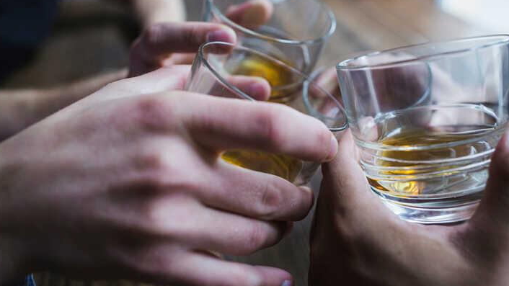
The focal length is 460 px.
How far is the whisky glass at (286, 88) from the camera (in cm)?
44.0
